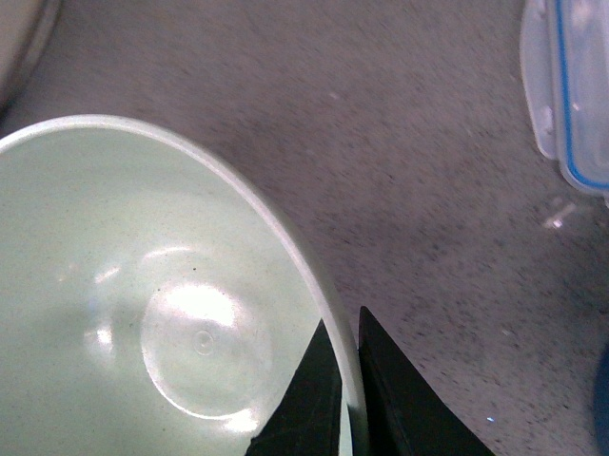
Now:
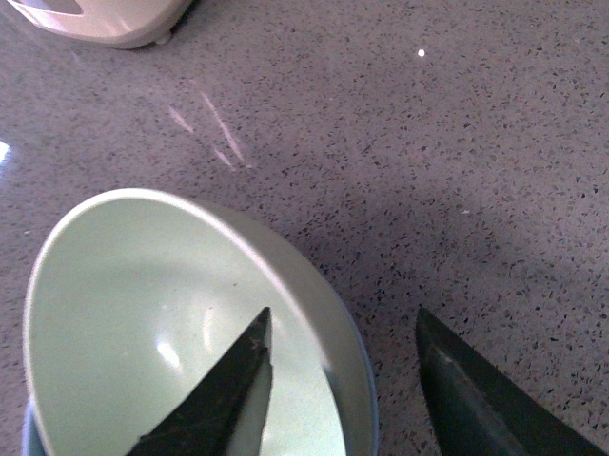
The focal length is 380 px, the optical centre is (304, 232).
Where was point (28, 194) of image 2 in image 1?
out of view
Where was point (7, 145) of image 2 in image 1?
out of view
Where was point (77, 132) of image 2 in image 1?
out of view
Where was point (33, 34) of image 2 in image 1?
out of view
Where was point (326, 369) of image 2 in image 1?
moved
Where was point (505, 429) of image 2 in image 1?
on the gripper
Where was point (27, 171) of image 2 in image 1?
out of view
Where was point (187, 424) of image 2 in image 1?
on the gripper
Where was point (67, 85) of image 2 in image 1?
out of view
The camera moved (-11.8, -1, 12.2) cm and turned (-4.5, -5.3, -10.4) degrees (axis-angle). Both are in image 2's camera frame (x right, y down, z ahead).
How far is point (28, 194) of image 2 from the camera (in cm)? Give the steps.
Same point in image 1: out of view, so can't triangulate
Estimated depth ≈ 26.7 cm
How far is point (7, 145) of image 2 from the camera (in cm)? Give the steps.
Same point in image 1: out of view, so can't triangulate
Estimated depth ≈ 29.0 cm
